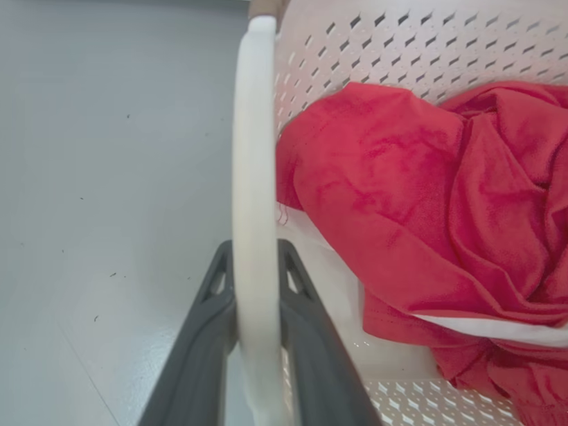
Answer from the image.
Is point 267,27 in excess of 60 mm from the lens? Yes
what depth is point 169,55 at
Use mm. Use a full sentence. Point 169,55 appears at a camera distance of 246 mm.
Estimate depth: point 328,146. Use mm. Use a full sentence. The range from the camera to point 328,146 is 219 mm.
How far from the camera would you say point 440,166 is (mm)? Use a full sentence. The camera is separated from point 440,166 by 218 mm.
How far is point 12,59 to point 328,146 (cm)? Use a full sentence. Going straight from point 12,59 to point 328,146 covers 24.1 cm.
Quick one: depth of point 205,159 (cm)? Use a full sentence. The distance between the lens and point 205,159 is 24.4 cm.
